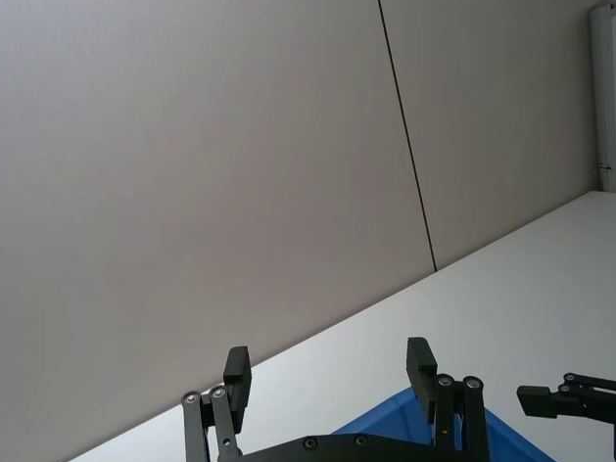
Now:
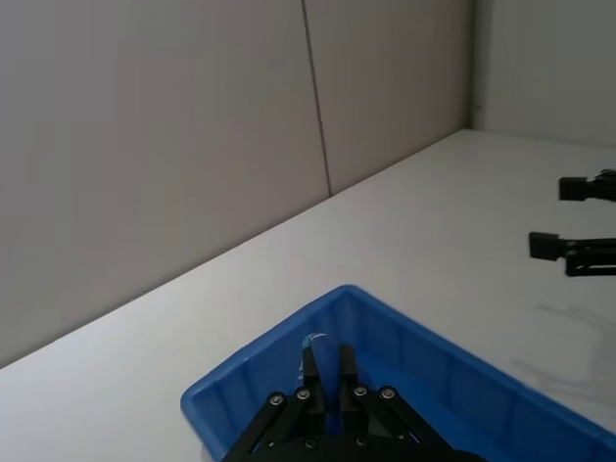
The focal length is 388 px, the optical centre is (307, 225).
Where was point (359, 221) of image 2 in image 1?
[465, 300]
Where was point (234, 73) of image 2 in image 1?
[337, 166]
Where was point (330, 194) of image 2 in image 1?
[436, 268]
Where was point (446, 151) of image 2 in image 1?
[569, 218]
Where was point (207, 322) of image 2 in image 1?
[309, 397]
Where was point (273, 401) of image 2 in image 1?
on the gripper
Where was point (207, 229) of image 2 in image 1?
[314, 305]
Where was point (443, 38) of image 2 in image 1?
[555, 102]
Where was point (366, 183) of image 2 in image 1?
[475, 256]
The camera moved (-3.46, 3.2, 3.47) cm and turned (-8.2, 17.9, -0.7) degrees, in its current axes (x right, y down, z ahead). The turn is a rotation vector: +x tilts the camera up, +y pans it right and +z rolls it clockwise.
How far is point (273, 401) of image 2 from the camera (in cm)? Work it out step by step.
In image 1: it moves with the camera, so can't triangulate
Estimated depth ≈ 14.4 cm
